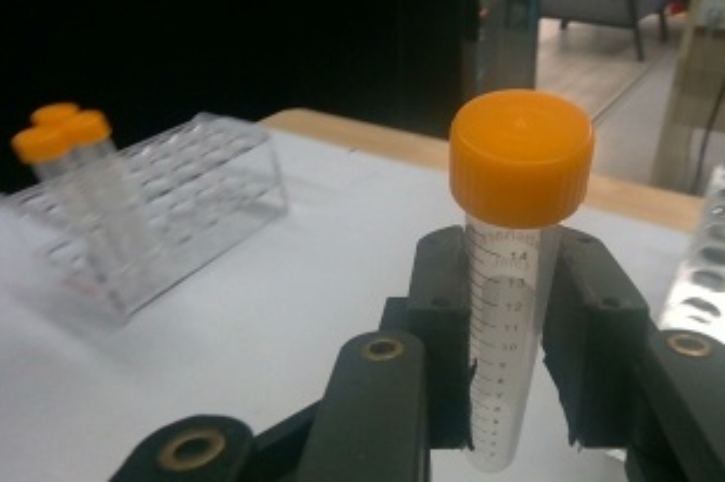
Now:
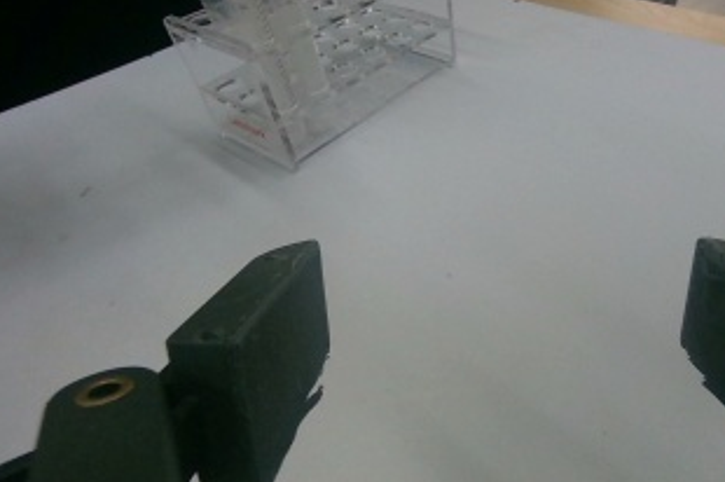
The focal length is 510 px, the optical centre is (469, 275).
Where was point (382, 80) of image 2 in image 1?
[220, 231]
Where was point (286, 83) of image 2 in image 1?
[114, 248]
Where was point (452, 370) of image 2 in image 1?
out of view
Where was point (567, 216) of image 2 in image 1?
hidden
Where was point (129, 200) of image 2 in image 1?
out of view
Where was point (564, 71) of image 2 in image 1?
[383, 215]
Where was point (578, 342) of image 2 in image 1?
hidden
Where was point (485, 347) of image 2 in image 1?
hidden
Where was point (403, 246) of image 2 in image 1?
[220, 387]
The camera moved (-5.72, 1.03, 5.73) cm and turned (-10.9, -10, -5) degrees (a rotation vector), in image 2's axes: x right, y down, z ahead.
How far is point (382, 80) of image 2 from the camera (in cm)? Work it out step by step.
In image 1: (220, 231)
Lens distortion: small
With the camera's turn undone = (220, 231) rotated by (10.9, 10, 5) degrees = (324, 119)
Disparity in x = 324 - 382 = -58 px
Pixels from centre = 324 - 469 = -145 px
Depth = (focal length × move right - pixels from centre × move ahead) / disparity = (510 × (-5.72) - (-145) × 5.73) / (-58) = (-2917.2 - (-830.85)) / (-58) = -2086.35 / (-58) = 36.0 cm
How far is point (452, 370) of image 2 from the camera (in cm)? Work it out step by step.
In image 1: out of view, so can't triangulate
Depth ≈ 20.4 cm
